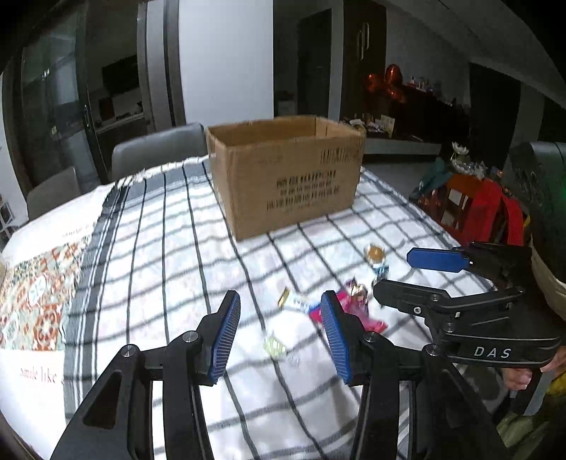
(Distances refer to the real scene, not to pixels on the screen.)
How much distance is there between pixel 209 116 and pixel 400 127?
252.7 cm

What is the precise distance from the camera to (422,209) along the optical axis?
543 mm

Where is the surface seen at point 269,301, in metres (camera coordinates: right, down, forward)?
(-0.014, 0.075, 0.260)

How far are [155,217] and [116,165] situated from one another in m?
0.43

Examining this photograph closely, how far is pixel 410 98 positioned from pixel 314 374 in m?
3.33

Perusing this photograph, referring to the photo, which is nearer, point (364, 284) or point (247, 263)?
point (364, 284)

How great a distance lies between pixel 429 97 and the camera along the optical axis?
84.52 inches

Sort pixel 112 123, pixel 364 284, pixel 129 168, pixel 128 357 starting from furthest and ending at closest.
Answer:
1. pixel 112 123
2. pixel 129 168
3. pixel 364 284
4. pixel 128 357

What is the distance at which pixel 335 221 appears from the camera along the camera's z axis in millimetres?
379

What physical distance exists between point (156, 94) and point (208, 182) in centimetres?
122.0

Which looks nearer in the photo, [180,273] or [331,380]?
[331,380]

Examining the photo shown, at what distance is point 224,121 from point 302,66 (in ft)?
8.00

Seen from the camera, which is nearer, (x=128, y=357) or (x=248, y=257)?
(x=128, y=357)

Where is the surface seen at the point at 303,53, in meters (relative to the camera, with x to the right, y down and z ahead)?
(0.358, -2.867, 2.406)

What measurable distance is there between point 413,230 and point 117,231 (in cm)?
59.8

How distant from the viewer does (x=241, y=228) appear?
32.2cm

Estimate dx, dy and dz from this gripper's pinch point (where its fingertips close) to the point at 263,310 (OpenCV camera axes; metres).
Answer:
(-0.020, 0.049, 0.119)

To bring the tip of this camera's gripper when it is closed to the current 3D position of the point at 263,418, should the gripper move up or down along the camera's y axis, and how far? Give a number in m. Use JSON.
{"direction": "down", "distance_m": 0.134}

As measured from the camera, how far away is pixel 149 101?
1125mm

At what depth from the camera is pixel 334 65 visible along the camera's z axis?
1.96 meters

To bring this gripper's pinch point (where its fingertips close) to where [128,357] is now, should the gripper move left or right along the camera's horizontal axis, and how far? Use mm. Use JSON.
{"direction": "left", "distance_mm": 60}

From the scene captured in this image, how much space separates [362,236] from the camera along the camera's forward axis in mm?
350

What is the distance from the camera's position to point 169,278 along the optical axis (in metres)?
0.28

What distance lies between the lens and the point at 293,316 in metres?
0.24

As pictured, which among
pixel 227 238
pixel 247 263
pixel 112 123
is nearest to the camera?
pixel 247 263

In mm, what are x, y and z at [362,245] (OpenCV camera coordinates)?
(132, 7, 334)

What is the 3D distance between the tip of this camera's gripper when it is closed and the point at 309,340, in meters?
0.12
